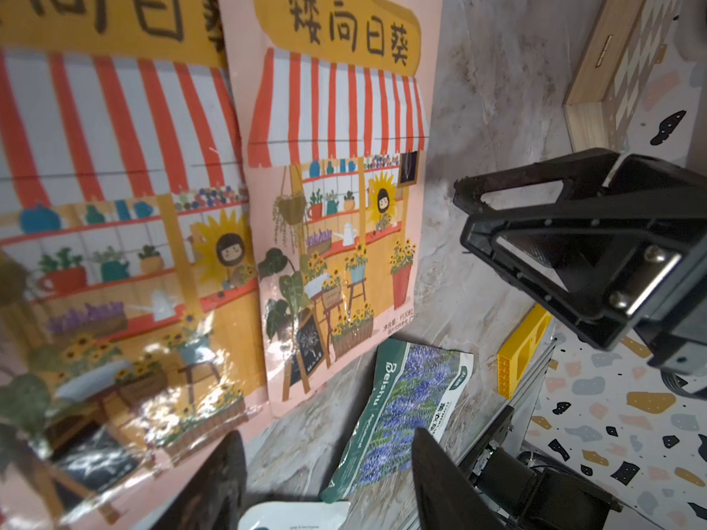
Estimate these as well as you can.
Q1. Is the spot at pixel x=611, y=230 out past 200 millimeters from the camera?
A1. no

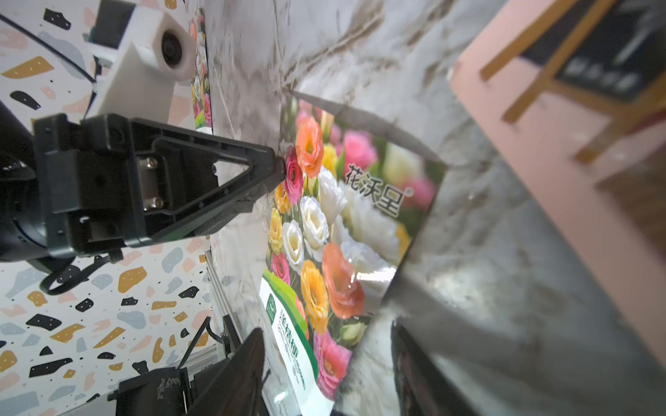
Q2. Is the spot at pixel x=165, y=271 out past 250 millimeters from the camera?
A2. yes

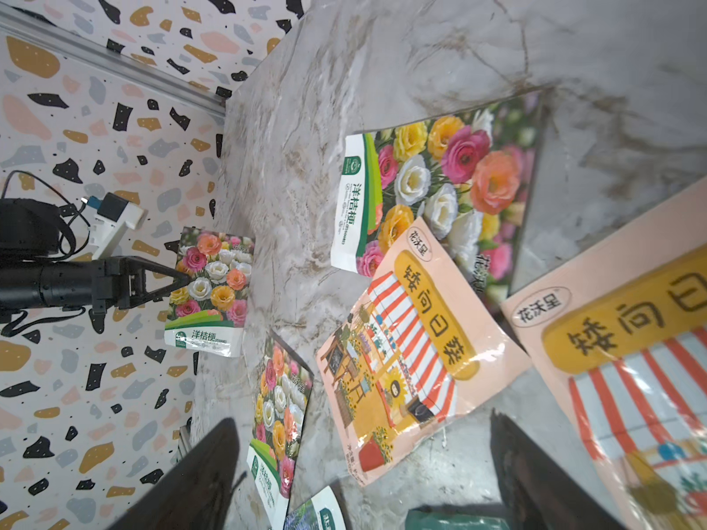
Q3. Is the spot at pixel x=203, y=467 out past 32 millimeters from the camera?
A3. yes

